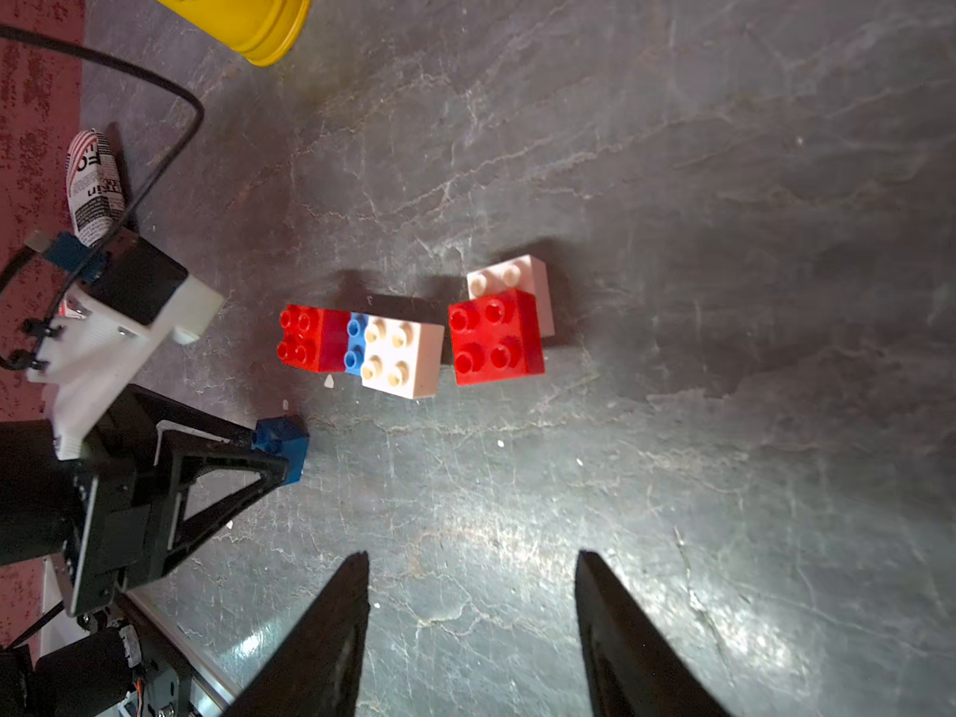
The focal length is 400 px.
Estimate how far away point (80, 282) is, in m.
0.173
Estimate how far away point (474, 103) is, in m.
0.207
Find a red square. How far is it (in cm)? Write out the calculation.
Pixel: (495, 332)
Opposite edges: (452, 342), (539, 329)
Span in pixels = sqrt((539 - 452)^2 + (342 - 329)^2) = 88 px
True span ≈ 3.5 cm
Distance from the camera = focal length * true span / span in pixels = 400 * 3.5 / 88 = 15.9 cm
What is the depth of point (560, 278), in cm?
18.3
